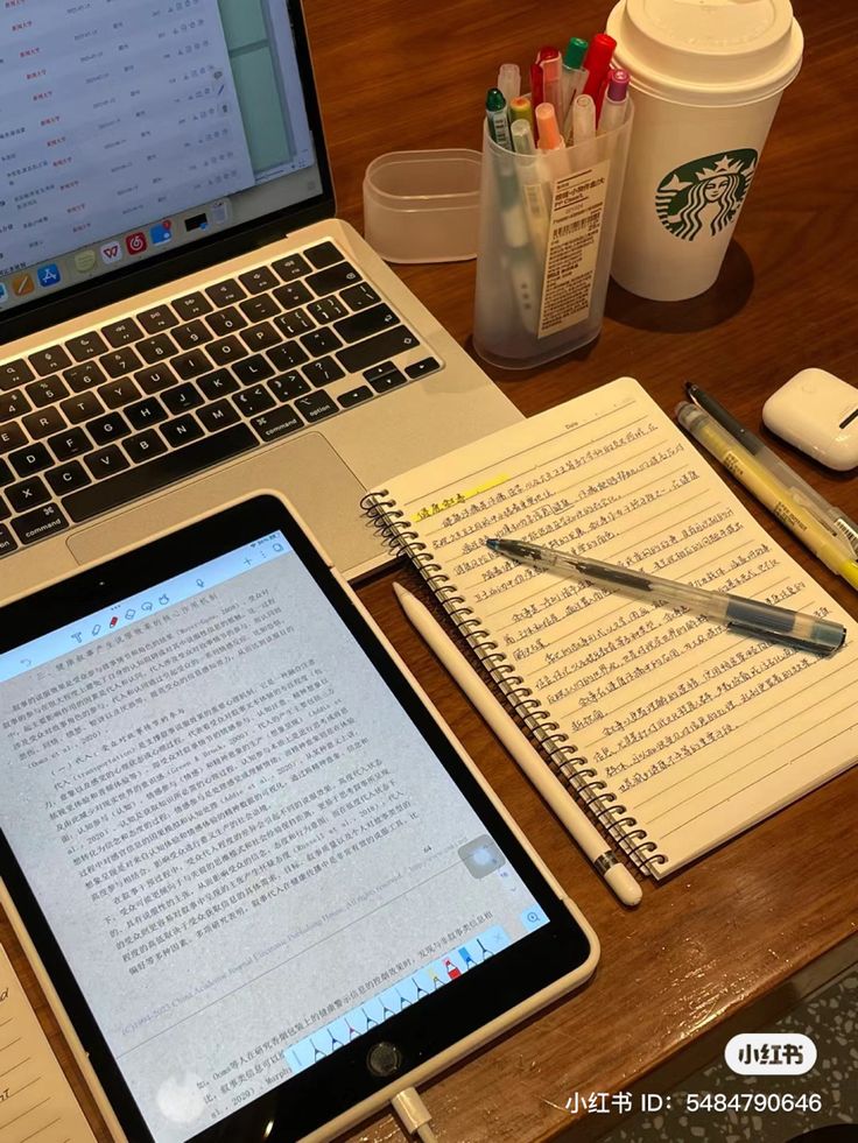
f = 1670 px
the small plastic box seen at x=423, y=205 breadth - 6.0 cm
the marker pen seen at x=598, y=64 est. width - 1.0 cm
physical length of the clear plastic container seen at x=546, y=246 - 12.7 cm
